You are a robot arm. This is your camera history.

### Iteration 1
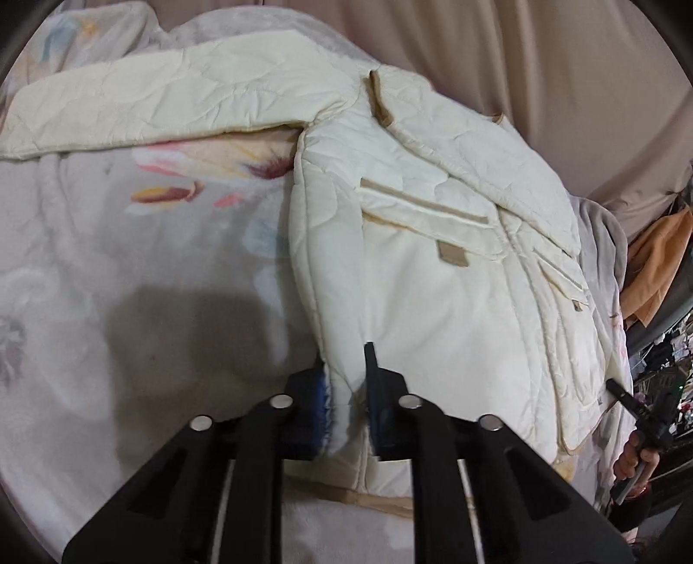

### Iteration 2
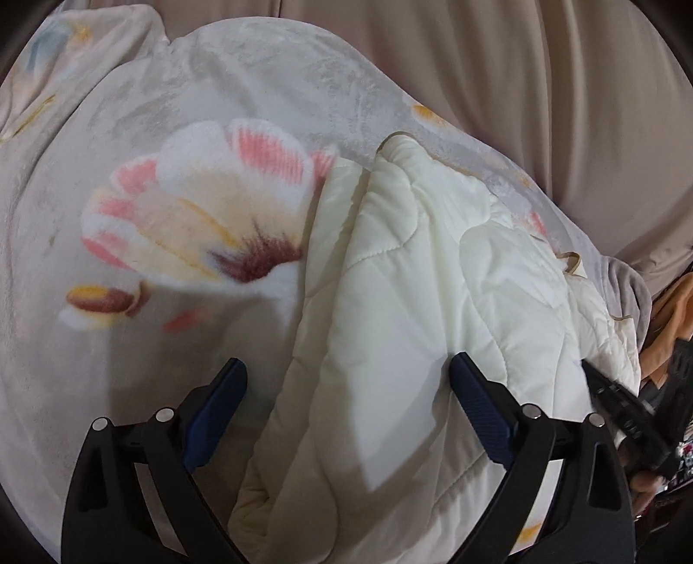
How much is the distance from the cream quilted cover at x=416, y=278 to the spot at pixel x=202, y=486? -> About 13.6 cm apart.
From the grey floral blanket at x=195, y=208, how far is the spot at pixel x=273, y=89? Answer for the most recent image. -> Just about 16.2 cm.
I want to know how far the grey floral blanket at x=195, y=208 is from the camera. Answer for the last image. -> 14.5 cm, roughly.
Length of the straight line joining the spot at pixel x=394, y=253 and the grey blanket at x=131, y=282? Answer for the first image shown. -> About 17.7 cm, straight-line.
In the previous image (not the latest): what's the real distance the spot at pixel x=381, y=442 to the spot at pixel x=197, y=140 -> Straight line: 26.5 cm.
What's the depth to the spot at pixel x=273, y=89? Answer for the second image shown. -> Around 21.0 cm.
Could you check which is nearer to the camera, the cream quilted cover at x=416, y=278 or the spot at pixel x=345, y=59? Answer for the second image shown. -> That's the cream quilted cover at x=416, y=278.
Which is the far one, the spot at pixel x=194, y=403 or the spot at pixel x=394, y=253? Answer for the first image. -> The more distant is the spot at pixel x=394, y=253.
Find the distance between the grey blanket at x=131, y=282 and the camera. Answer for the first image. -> Estimated at 12.9 cm.
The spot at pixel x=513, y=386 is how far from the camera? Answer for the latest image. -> 11.4 cm or so.
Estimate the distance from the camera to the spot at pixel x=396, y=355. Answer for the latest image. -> Close to 10.1 cm.
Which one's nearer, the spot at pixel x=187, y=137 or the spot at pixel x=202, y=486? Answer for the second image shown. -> The spot at pixel x=202, y=486, I think.
